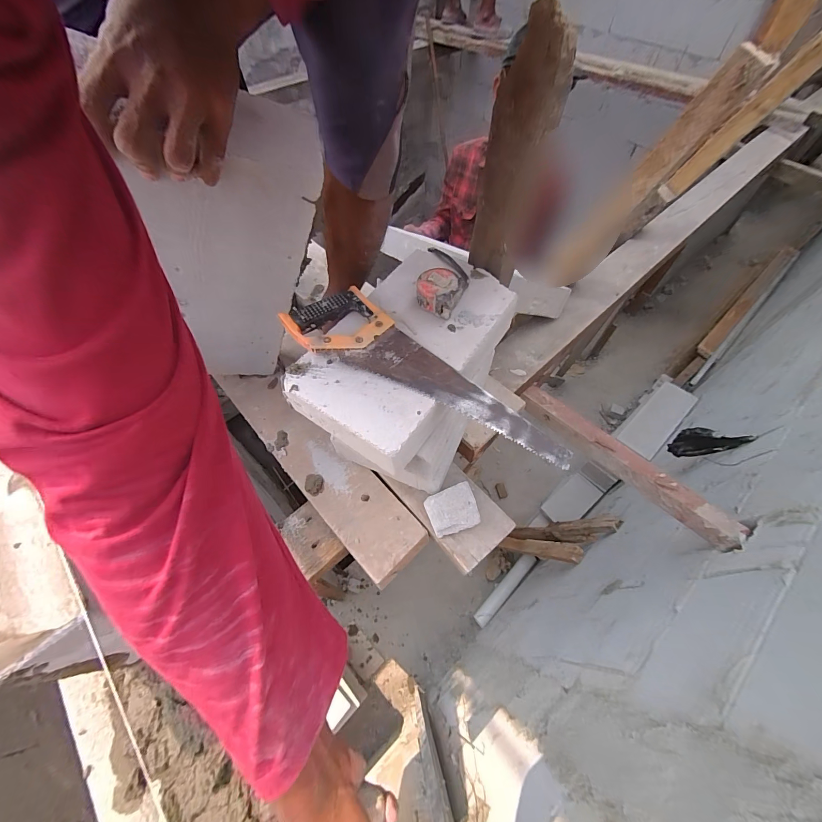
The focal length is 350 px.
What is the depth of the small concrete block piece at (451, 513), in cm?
56.5
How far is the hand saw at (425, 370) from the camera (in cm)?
46.0
